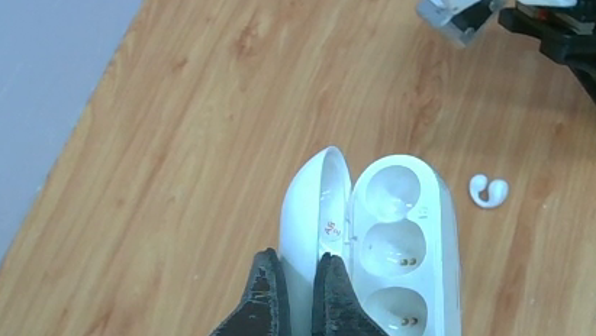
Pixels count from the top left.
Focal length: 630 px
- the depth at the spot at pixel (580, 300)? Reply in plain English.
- In camera coordinates, the spot at pixel (580, 300) has a depth of 40cm.
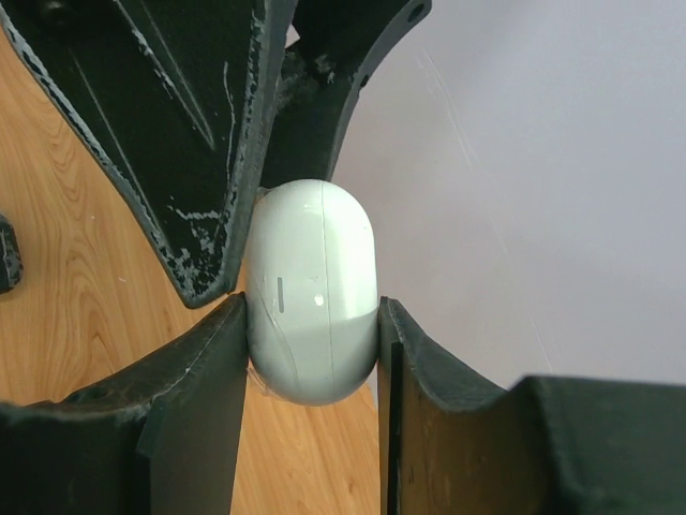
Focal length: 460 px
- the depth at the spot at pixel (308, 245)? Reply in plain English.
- In camera coordinates, the spot at pixel (308, 245) has a depth of 13cm.
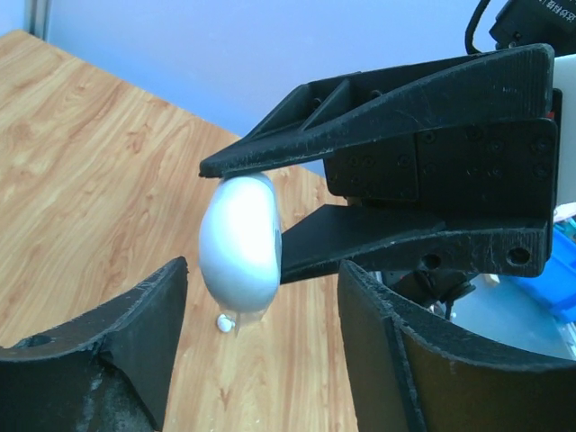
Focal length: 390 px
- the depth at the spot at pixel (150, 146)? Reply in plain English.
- In camera coordinates, the spot at pixel (150, 146) has a depth of 63cm.
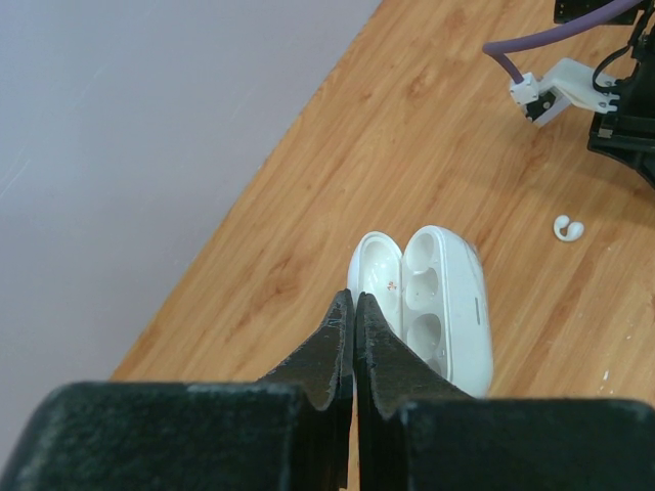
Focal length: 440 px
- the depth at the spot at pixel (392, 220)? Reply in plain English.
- In camera coordinates, the spot at pixel (392, 220) has a depth of 51cm.
